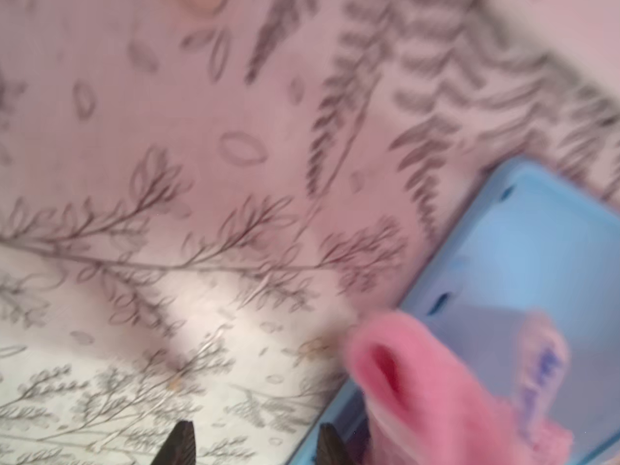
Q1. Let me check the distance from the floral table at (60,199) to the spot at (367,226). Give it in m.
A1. 0.072 metres.

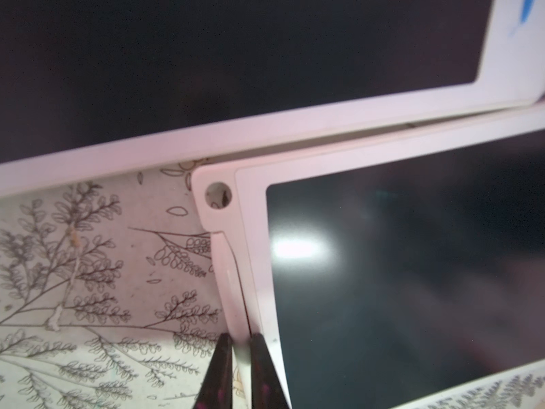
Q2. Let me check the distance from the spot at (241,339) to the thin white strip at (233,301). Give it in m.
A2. 0.019 metres.

